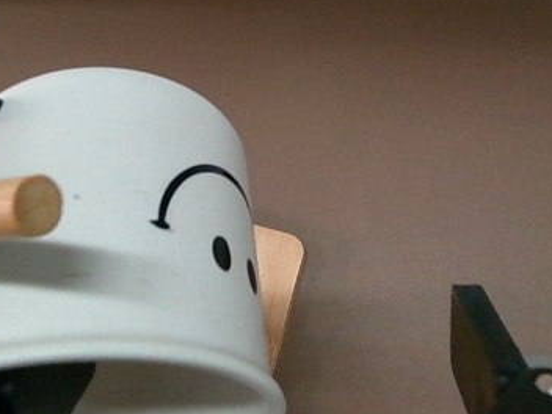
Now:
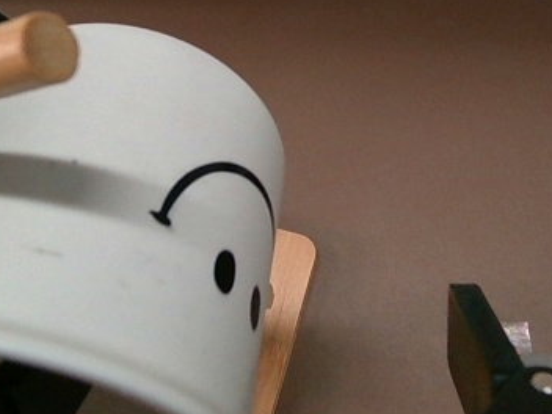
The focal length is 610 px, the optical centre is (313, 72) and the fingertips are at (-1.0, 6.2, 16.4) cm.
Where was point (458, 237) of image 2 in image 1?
[439, 235]
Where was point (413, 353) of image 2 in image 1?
[396, 345]
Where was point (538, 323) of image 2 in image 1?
[514, 316]
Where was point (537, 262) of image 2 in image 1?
[514, 259]
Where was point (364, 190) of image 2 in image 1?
[350, 190]
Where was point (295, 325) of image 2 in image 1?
[285, 318]
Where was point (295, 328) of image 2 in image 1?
[285, 322]
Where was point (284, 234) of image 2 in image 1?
[272, 233]
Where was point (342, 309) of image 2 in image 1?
[329, 304]
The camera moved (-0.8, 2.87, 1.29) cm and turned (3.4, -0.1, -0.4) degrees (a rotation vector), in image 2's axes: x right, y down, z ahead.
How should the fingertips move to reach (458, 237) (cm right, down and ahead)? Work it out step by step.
Match in image 1: (439, 235)
Lens distortion: small
With the camera's turn undone = (439, 235) rotated by (-3.4, 0.1, 0.4) degrees = (441, 275)
Shift in y = 275 - 237 = 38 px
Pixels from centre = 275 - 72 = 203 px
Depth = (focal length × move down - pixels from centre × move ahead) / shift = (610 × 2.87 - 203 × 1.29) / 38 = (1750.7 - 261.87) / 38 = 1488.83 / 38 = 39.2 cm
Right of the camera = (x - centre x) × depth / focal length = (458 - 313) × 39.2 / 610 = 9.3 cm
Down from the camera = (y - centre y) × depth / focal length = (237 - 72) × 39.2 / 610 = 10.6 cm
From the fingertips = (right, down, depth) - fingertips = (9.3, 10.6, 39.2) - (-1.0, 6.2, 16.4) = (10.3, 4.4, 22.8) cm
Would closing now pinch that exact spot? no
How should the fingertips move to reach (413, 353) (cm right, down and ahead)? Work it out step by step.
Match in image 1: (396, 345)
Lens distortion: small
With the camera's turn undone = (396, 345) rotated by (-3.4, 0.1, 0.4) degrees = (397, 390)
Shift in y = 390 - 353 = 37 px
Pixels from centre = 390 - 72 = 318 px
Depth = (focal length × move down - pixels from centre × move ahead) / shift = (610 × 2.87 - 318 × 1.29) / 37 = (1750.7 - 410.22) / 37 = 1340.48 / 37 = 36.2 cm
Right of the camera = (x - centre x) × depth / focal length = (413 - 313) × 36.2 / 610 = 5.9 cm
Down from the camera = (y - centre y) × depth / focal length = (353 - 72) × 36.2 / 610 = 16.7 cm
From the fingertips = (right, down, depth) - fingertips = (5.9, 16.7, 36.2) - (-1.0, 6.2, 16.4) = (6.9, 10.5, 19.8) cm
Would closing now pinch that exact spot? no
